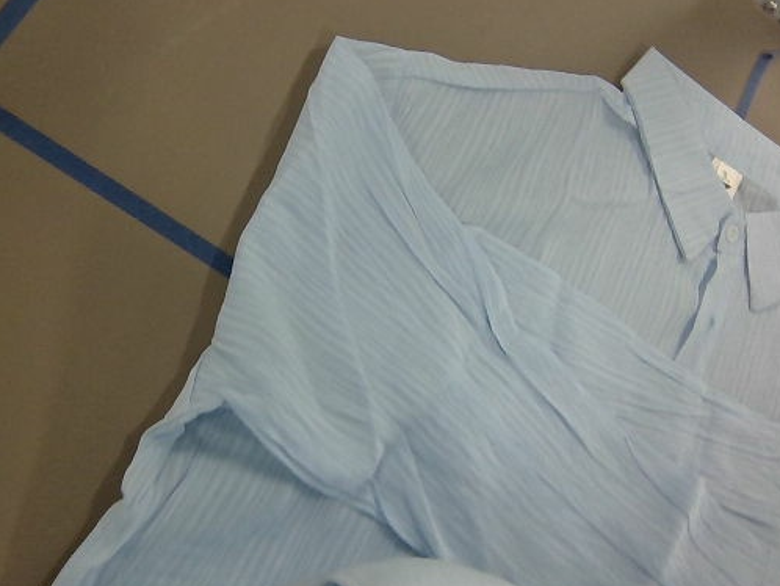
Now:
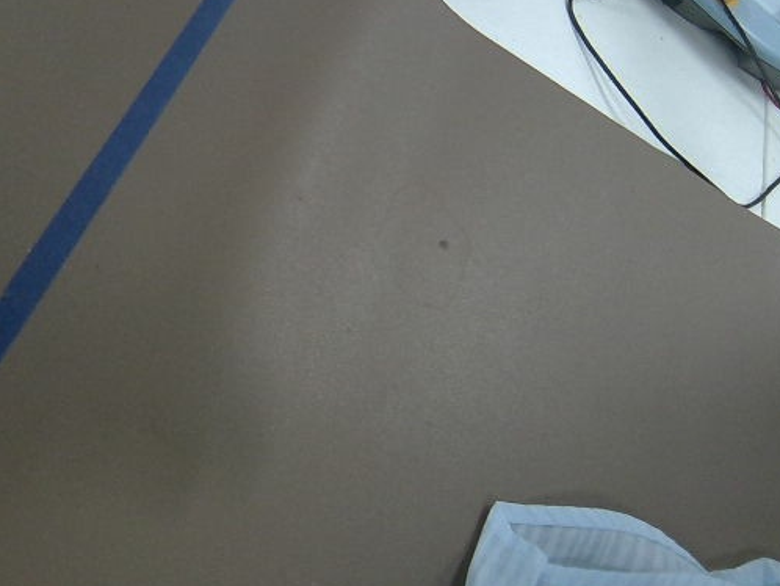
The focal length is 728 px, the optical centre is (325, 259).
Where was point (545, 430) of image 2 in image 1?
out of view
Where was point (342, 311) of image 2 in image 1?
out of view
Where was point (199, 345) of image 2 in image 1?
out of view
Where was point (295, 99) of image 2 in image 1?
out of view
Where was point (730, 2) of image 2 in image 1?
out of view
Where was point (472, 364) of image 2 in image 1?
out of view
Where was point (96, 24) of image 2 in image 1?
out of view
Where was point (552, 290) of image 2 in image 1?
out of view
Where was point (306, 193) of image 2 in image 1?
out of view
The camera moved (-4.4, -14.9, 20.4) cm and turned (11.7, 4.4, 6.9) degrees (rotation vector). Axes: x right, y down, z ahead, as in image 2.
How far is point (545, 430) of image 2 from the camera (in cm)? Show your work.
Same point in image 1: out of view, so can't triangulate
Depth: about 26.8 cm
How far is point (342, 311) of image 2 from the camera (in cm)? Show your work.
Same point in image 1: out of view, so can't triangulate
Depth: about 25.2 cm
